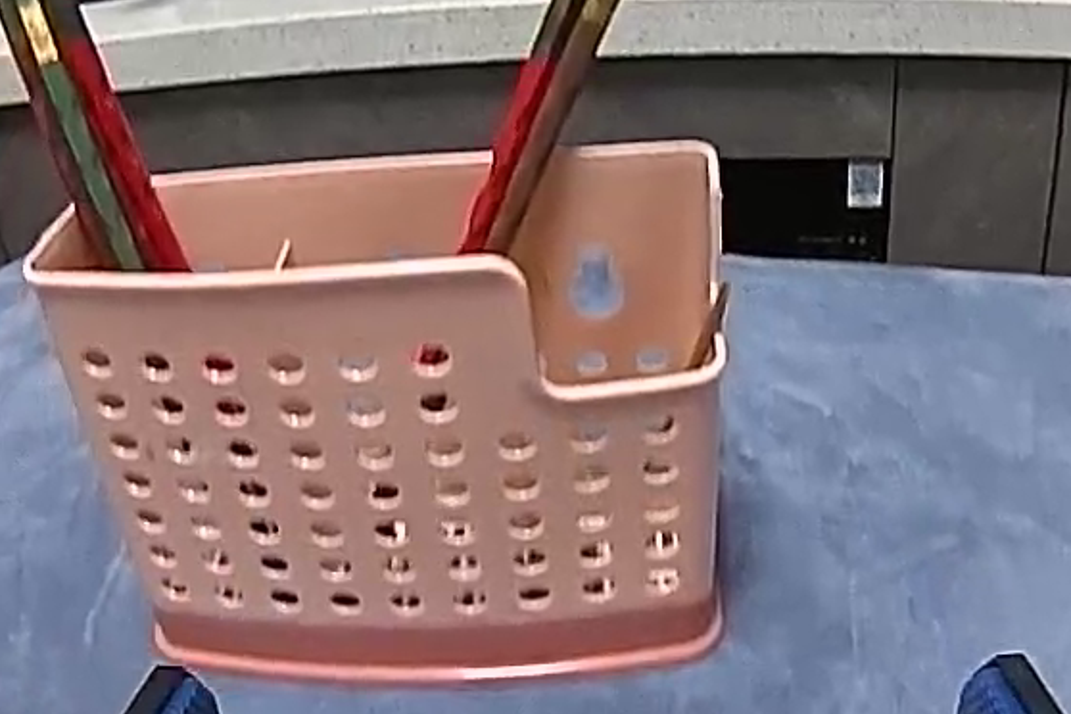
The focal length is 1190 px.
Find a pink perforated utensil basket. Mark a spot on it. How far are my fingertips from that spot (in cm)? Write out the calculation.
Where the fingertips would meet: at (600, 709), depth ≈ 12.9 cm
Pink perforated utensil basket: at (384, 453), depth ≈ 31.7 cm
Ahead = object depth - fingertip depth = 31.7 - 12.9 = 18.8 cm
Right of the fingertips ≈ -5.6 cm
Down from the fingertips ≈ -1.7 cm
Total distance = sqrt(ahead^2 + right^2 + down^2) = sqrt(18.8^2 + (-5.6)^2 + (-1.7)^2) = 19.7 cm
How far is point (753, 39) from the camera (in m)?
0.75
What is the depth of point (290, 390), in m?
0.30
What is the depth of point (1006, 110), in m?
0.77
